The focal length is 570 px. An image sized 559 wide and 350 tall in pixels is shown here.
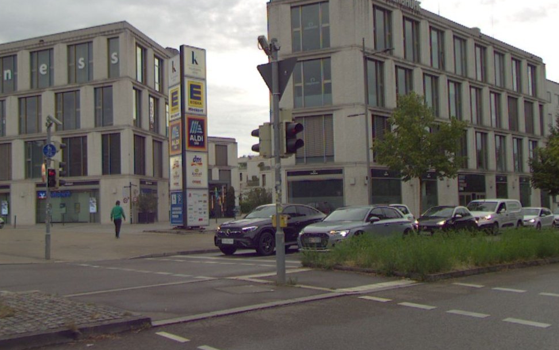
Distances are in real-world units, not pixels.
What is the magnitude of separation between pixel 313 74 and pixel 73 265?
3923cm

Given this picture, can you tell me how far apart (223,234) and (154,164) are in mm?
36125

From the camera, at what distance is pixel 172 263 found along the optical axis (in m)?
12.7

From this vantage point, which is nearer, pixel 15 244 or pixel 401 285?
pixel 401 285

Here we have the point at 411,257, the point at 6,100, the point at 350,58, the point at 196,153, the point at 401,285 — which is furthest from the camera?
the point at 6,100

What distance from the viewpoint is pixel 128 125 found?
4607 cm

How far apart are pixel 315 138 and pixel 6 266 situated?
31920 mm

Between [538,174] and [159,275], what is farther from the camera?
[538,174]

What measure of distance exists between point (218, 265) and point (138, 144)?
38421 millimetres

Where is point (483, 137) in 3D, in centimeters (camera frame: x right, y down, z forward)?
(1873, -333, 5750)

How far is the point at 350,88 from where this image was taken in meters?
41.1

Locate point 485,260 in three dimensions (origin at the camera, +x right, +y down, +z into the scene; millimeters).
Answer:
(4375, 1789, 13318)

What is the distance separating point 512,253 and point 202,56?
68.3 feet

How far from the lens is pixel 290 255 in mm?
14650

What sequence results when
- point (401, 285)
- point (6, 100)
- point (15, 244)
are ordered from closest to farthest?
point (401, 285), point (15, 244), point (6, 100)

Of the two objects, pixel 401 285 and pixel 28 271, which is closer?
pixel 401 285

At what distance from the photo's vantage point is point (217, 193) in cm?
6998

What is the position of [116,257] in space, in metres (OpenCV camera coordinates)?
(-4.40, 2.13, 14.80)

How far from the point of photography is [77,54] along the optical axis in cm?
4755

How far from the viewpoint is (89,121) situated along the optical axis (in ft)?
153

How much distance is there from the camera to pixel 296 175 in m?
42.0

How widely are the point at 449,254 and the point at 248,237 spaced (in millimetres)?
6811

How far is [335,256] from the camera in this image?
12.7 metres
